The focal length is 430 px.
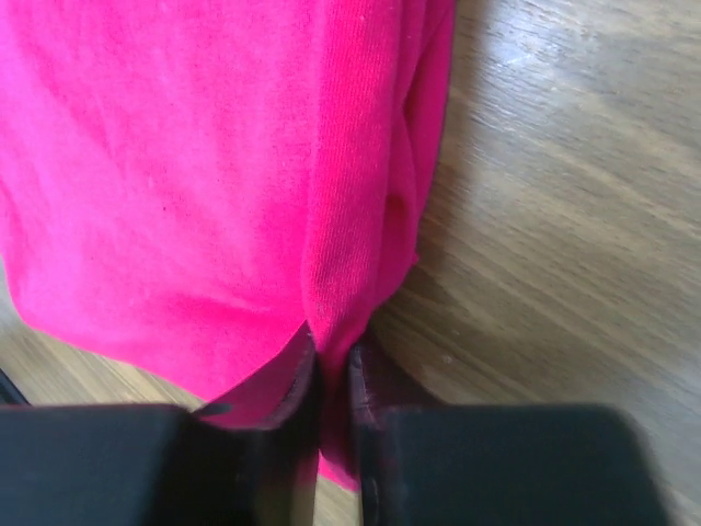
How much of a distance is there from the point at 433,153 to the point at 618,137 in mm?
43

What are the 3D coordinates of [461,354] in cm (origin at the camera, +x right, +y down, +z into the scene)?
(3.4, 2.8, 13.5)

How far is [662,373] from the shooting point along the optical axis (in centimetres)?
10.5

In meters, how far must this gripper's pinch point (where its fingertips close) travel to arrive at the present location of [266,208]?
0.045

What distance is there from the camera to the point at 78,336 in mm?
235

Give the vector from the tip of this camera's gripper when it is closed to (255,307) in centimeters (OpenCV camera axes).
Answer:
(-3.1, -0.4, 1.3)

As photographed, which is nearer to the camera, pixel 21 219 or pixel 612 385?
pixel 612 385

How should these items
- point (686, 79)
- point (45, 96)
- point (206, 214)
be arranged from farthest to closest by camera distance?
point (45, 96)
point (206, 214)
point (686, 79)

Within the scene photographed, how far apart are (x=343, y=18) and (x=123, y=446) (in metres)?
0.097

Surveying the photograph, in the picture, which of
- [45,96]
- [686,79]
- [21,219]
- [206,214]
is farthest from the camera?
[21,219]

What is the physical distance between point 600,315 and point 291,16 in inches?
4.49

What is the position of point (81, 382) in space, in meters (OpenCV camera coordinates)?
(-0.215, 0.093, 0.340)

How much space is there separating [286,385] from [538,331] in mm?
72

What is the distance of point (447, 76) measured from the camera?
10.8 cm

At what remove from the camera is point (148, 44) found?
148 millimetres

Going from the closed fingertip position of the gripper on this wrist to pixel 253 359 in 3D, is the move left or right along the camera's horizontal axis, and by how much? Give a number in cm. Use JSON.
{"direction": "left", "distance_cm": 3.4}

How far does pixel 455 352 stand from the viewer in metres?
0.136

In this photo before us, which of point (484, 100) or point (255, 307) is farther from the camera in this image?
point (255, 307)

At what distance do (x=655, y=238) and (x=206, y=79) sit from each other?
136mm

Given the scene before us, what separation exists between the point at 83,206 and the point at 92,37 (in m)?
0.077

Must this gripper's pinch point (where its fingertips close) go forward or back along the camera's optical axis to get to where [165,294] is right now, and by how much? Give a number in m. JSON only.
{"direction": "forward", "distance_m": 0.037}

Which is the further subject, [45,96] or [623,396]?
[45,96]

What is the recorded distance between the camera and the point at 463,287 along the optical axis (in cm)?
12.7

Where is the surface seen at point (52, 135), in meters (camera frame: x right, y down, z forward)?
(-0.138, -0.060, 0.196)

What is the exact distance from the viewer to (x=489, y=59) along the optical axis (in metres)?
0.103

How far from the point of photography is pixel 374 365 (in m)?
0.097

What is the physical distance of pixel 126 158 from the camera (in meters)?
0.174
